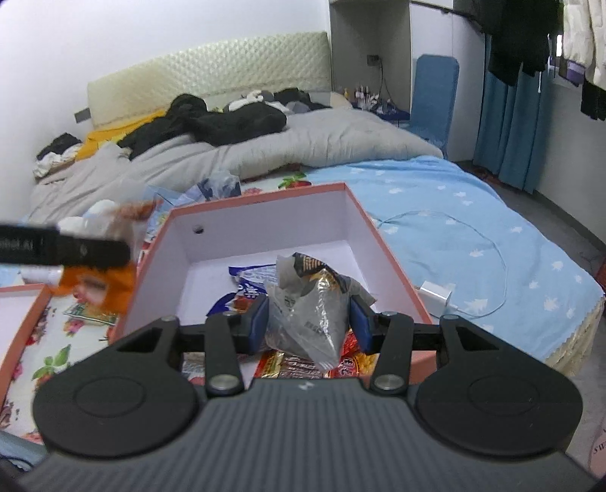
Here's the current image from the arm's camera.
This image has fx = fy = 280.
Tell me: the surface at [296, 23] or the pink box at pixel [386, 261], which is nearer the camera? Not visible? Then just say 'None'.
the pink box at pixel [386, 261]
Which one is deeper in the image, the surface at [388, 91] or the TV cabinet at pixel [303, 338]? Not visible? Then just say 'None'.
None
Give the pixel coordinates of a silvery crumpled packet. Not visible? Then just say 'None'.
[307, 314]
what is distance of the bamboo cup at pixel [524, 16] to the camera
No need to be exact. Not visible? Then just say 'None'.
None
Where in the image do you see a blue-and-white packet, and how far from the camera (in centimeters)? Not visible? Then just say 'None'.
[246, 282], 39 cm
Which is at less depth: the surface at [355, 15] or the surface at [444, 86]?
the surface at [444, 86]
